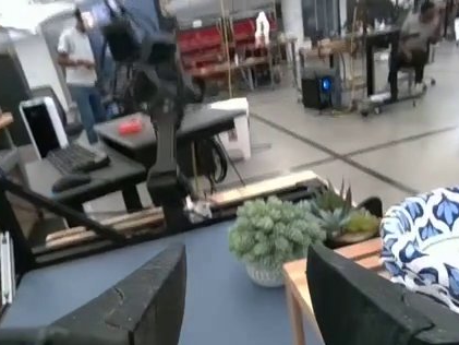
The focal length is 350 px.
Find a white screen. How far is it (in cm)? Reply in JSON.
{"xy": [38, 114], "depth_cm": 220.3}
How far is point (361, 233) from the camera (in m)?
0.599
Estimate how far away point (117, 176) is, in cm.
130.1
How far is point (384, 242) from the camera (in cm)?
26.5
